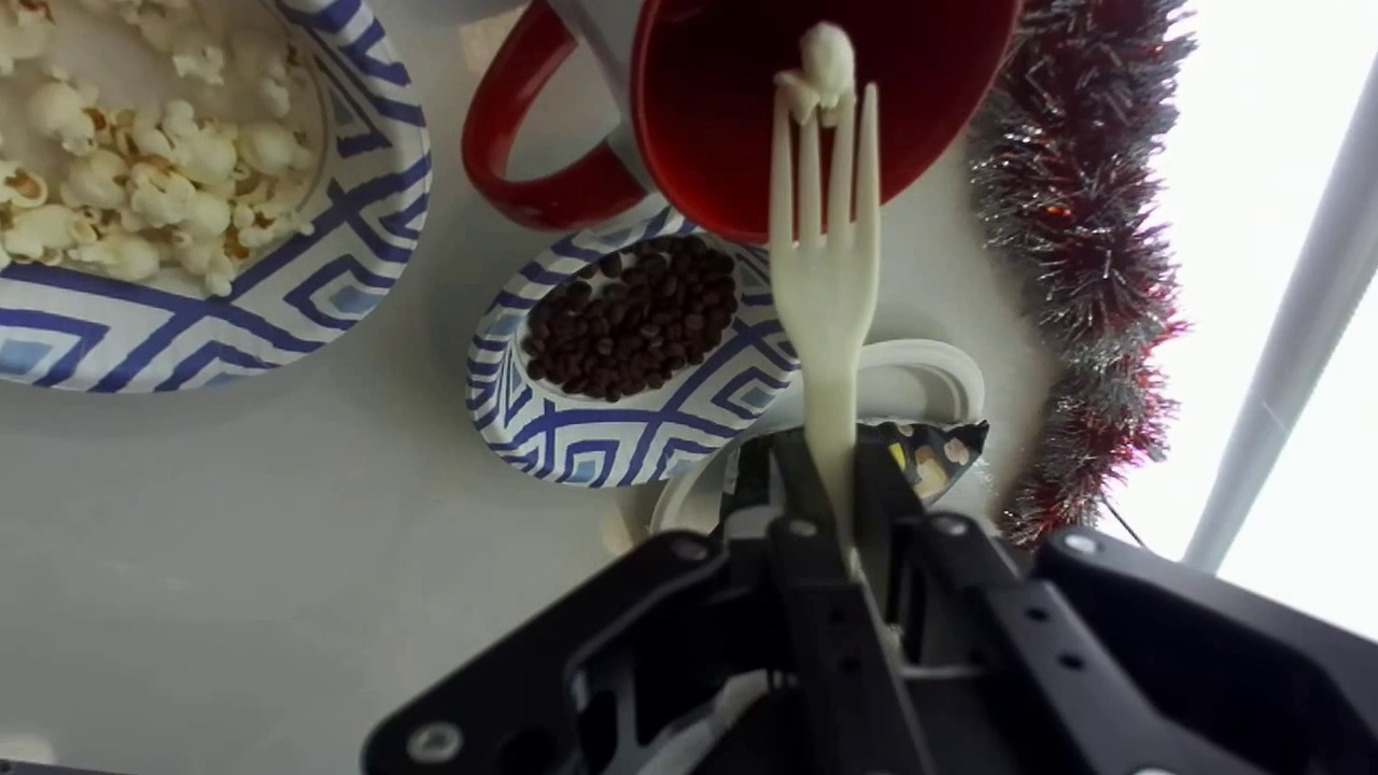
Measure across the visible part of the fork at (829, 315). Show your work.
Physical size ~ 2.0 cm
Edge pixels: (779, 314), (872, 316)
Apparent size = sqrt((872 - 779)**2 + (316 - 314)**2) = 93 px
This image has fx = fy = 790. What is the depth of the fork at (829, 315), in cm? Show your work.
Depth = focal length * physical size / apparent size = 790 * 2.0 / 93 = 17.0 cm
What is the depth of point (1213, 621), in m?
0.102
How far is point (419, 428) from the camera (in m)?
0.348
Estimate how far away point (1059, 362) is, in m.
0.518
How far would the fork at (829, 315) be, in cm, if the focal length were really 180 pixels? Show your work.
Depth = focal length * physical size / apparent size = 180 * 2.0 / 93 = 3.9 cm
